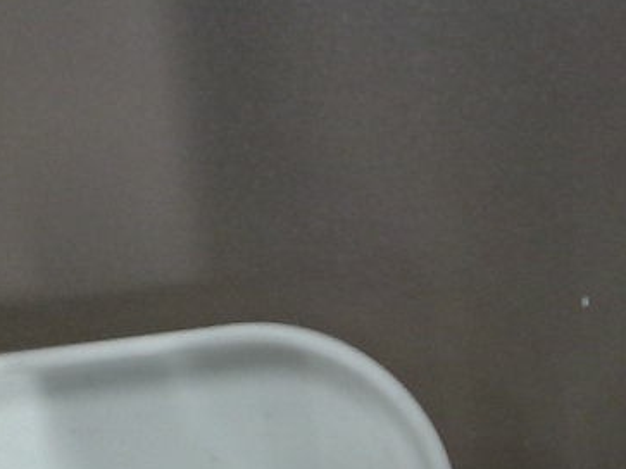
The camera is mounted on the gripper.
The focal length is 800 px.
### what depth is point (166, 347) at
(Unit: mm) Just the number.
152

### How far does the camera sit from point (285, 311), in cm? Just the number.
15

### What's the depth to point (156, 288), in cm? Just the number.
15

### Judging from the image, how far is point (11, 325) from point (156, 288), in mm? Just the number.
30

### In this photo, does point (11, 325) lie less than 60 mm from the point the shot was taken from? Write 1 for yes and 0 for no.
0

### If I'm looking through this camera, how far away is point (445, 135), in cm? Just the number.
14

